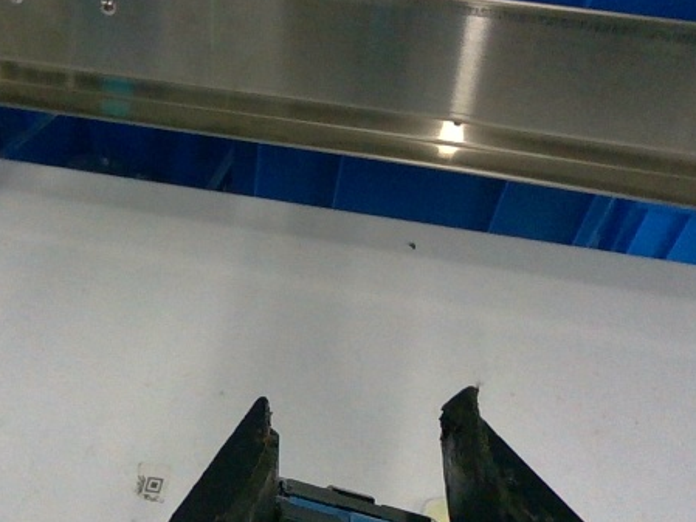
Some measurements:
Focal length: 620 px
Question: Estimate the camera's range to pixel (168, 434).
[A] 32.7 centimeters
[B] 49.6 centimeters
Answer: [A] 32.7 centimeters

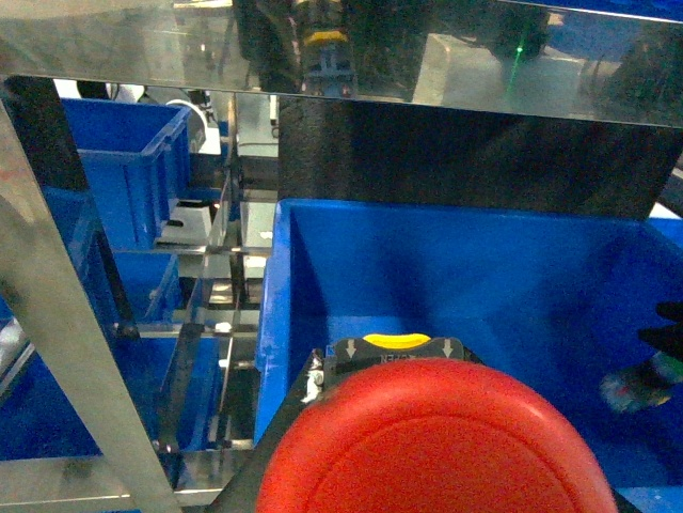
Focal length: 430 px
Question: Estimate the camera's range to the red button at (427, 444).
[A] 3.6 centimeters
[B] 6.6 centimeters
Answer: [B] 6.6 centimeters

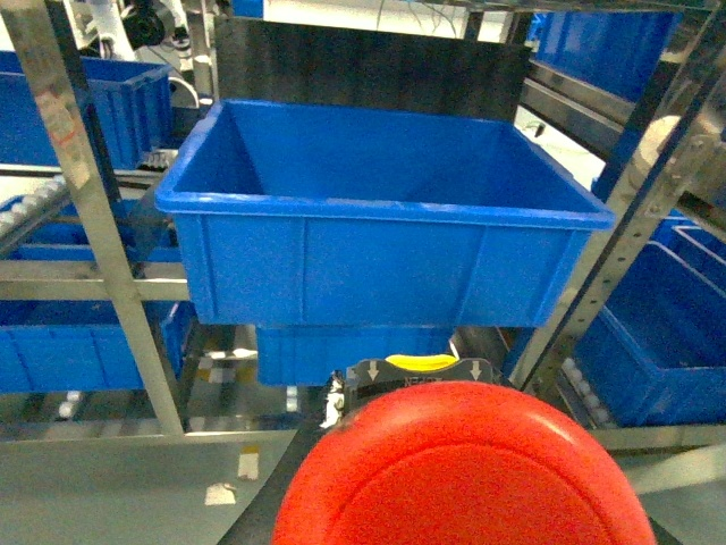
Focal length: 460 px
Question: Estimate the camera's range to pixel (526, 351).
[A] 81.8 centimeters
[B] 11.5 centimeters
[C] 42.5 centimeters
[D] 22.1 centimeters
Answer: [A] 81.8 centimeters

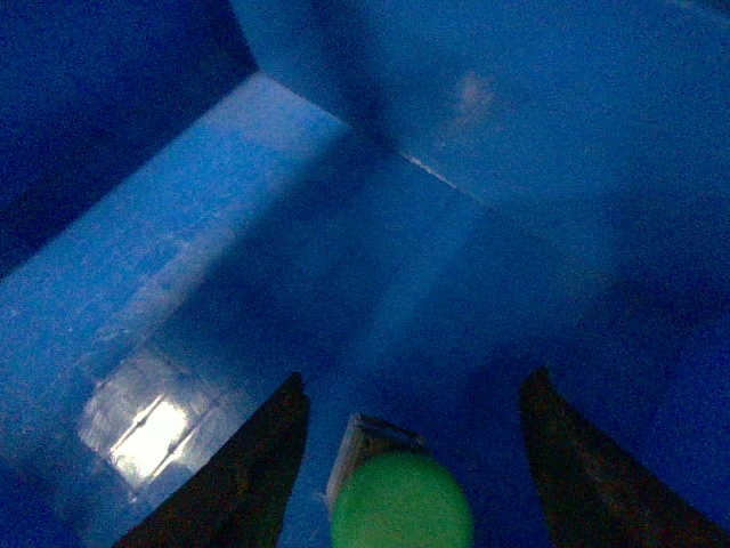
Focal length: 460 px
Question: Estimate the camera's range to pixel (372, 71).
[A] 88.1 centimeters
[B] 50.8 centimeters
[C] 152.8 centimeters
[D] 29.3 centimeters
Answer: [D] 29.3 centimeters

